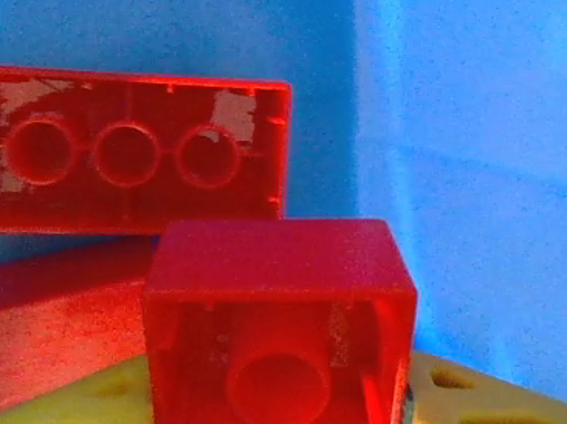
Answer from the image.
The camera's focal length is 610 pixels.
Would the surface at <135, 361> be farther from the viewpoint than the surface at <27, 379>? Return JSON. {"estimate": false}
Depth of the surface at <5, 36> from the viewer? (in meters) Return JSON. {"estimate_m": 0.129}
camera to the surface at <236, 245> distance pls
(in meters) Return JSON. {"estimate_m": 0.081}
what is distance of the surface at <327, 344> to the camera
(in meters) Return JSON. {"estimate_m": 0.076}
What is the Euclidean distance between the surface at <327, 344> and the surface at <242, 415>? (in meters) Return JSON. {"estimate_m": 0.014}
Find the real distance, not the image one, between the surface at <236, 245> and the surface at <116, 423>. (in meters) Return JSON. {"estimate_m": 0.026}
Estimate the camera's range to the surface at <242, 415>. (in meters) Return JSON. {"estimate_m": 0.077}
